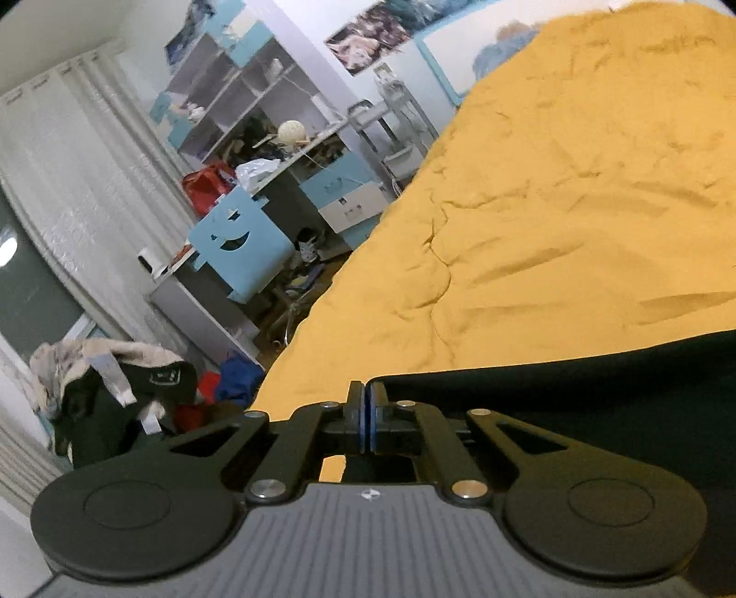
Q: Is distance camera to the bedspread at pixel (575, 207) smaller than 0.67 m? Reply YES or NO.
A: YES
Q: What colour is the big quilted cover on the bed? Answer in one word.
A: Yellow
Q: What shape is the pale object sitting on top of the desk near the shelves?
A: It is round, like a ball.
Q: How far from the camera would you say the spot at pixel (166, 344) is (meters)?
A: 1.74
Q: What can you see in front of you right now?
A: I see a tilted view of a bedroom with a large quilted cover in front of my gripper, a piece of dark fabric on it, and a cluttered desk with a chair, shelves and a curtain in the background.
